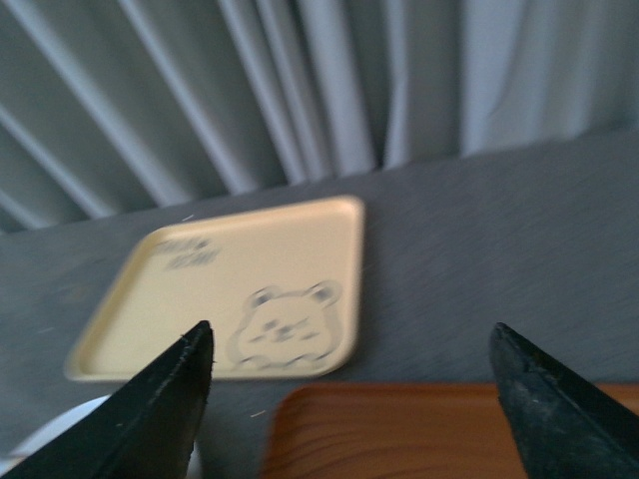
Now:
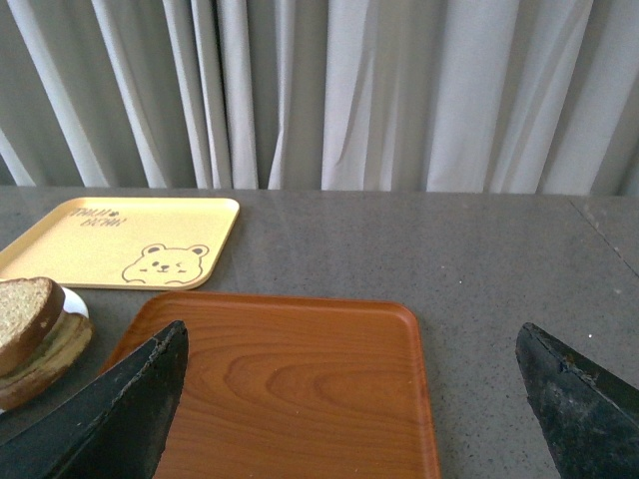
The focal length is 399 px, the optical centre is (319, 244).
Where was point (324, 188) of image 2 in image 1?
[473, 149]
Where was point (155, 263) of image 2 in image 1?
[270, 325]
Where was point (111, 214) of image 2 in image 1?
[199, 244]
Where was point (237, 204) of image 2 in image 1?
[357, 203]
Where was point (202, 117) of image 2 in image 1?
[282, 89]
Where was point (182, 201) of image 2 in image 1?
[283, 211]
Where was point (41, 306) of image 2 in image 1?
out of view
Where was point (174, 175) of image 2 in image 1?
[256, 169]
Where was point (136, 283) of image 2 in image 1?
[252, 366]
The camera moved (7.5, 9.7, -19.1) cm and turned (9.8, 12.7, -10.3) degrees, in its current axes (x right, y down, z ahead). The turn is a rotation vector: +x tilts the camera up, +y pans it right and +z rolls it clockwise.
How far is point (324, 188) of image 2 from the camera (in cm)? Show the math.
Match in image 1: (473, 149)
Lens distortion: small
With the camera's turn undone = (473, 149) rotated by (-9.8, -12.7, 10.3) degrees = (383, 241)
Parallax in x = 383 - 324 = 59 px
Pixels from centre = 383 - 319 = 64 px
Depth = (focal length * move right - pixels from centre * move ahead) / parallax = (399 * 7.5 - 64 * (-19.1)) / 59 = (2992.5 - (-1222.4)) / 59 = 4214.9 / 59 = 71.4 cm
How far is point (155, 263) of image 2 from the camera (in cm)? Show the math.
Match in image 1: (270, 325)
Lens distortion: small
With the camera's turn undone = (270, 325) rotated by (-9.8, -12.7, 10.3) degrees = (149, 387)
Parallax in y = 387 - 263 = 124 px
Pixels from centre = 387 - 244 = 143 px
Depth = (focal length * move down - pixels from centre * move ahead) / parallax = (399 * 9.7 - 143 * (-19.1)) / 124 = (3870.3 - (-2731.3)) / 124 = 6601.6 / 124 = 53.2 cm
